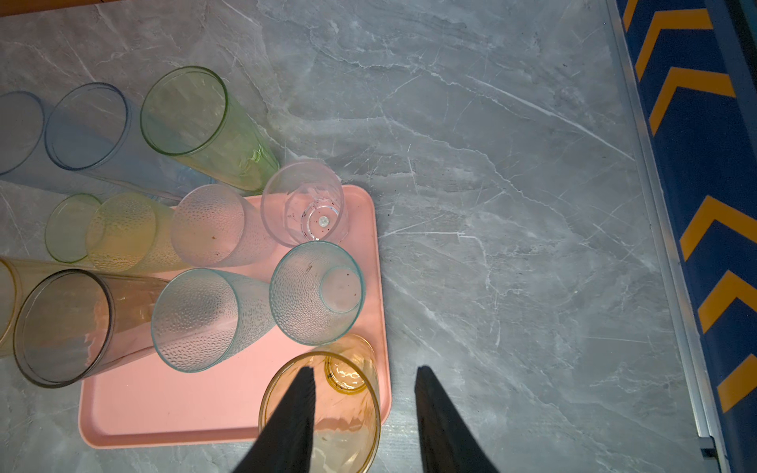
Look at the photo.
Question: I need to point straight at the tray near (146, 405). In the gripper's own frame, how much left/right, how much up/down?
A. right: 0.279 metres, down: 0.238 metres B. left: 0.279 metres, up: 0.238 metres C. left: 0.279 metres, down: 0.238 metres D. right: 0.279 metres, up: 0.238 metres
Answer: C. left: 0.279 metres, down: 0.238 metres

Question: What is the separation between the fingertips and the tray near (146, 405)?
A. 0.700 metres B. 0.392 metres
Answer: B. 0.392 metres

